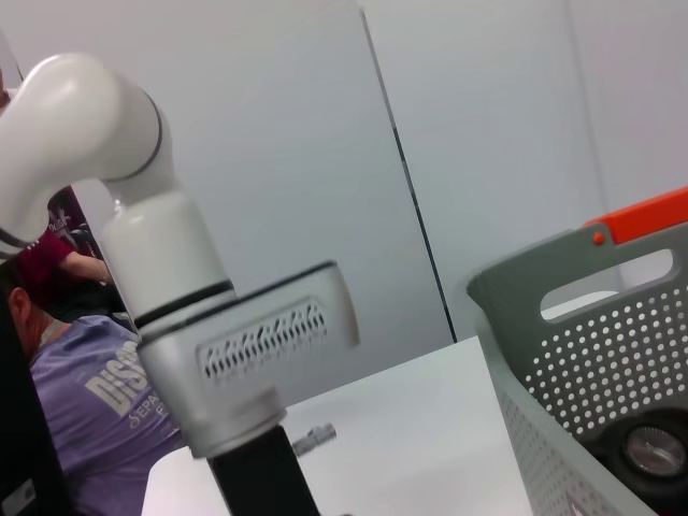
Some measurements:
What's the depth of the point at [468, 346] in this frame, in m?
The camera is 0.780 m from the point at [468, 346].
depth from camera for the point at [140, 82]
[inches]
29.1 in, roughly.
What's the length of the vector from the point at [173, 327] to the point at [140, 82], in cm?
Best guess: 46.0 cm.
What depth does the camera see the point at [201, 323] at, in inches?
I'd say 14.4 in.
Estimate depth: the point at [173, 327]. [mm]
Roughly 370 mm from the viewpoint.
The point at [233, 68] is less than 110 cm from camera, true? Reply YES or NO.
YES
